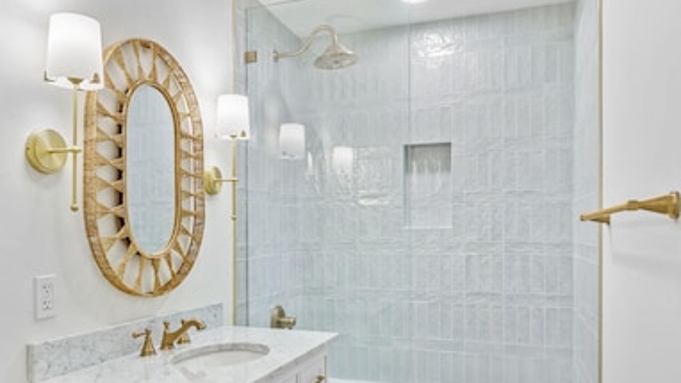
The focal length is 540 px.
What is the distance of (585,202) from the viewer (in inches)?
103

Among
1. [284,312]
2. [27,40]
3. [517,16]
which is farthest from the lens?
[517,16]

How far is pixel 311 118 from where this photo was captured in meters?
2.66

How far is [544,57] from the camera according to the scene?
10.2ft

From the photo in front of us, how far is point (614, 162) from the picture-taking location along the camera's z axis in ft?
6.01

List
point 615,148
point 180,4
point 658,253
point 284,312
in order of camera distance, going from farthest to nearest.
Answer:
1. point 284,312
2. point 180,4
3. point 615,148
4. point 658,253

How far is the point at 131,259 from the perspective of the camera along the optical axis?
183cm

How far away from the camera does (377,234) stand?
2.62 metres

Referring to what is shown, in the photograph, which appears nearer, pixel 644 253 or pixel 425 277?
pixel 644 253

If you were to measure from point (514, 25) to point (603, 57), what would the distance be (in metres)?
1.28

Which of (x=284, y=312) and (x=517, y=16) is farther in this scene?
(x=517, y=16)

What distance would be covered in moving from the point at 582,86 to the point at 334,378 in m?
1.88

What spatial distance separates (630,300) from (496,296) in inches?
63.6

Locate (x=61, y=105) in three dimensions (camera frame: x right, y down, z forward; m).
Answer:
(-0.83, -0.25, 1.60)

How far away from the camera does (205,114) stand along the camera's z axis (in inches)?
93.8

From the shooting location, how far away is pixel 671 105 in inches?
44.8

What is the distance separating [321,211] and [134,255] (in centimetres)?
104

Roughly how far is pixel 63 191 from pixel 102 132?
236 millimetres

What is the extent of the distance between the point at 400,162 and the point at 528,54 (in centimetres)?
115

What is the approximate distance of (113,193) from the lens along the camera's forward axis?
5.83 feet

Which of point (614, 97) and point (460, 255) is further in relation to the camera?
point (460, 255)

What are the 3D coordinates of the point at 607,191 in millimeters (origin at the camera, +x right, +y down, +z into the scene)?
(961, 3, 1980)

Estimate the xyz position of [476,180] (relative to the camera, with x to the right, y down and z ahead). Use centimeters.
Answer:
(80, -6, 321)
